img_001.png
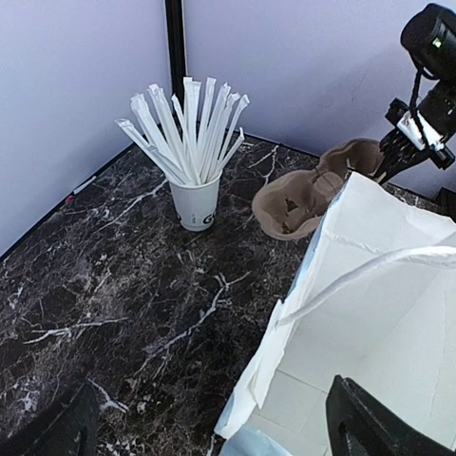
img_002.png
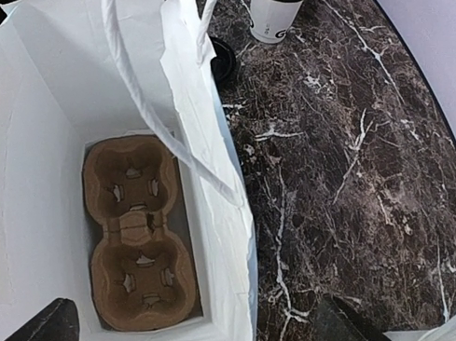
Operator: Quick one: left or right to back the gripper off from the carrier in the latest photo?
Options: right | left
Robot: right
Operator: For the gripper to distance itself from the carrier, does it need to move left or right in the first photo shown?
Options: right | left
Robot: left
